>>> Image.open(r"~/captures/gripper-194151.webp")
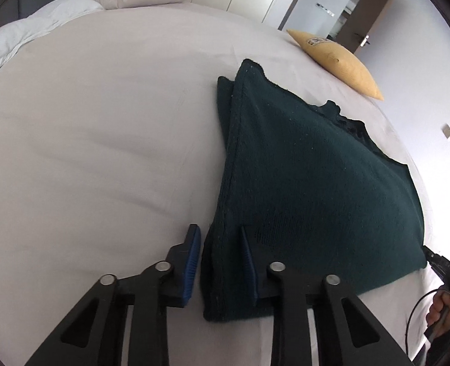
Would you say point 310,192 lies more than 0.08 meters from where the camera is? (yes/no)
yes
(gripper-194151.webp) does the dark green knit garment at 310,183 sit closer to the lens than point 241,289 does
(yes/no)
no
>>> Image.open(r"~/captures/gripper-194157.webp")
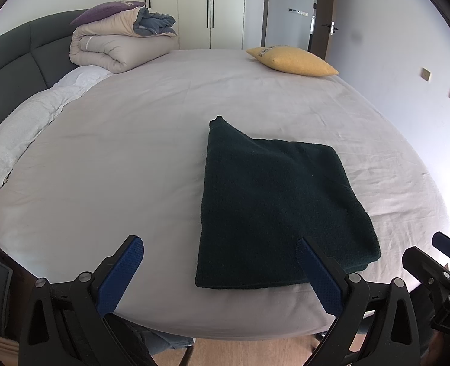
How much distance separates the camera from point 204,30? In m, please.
1.708 meters
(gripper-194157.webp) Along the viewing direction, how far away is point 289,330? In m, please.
0.143 meters
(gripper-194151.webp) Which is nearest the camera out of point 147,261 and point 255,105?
point 147,261
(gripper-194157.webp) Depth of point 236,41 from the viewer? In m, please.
1.835 meters
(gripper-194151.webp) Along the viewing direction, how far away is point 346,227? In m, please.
0.147 meters
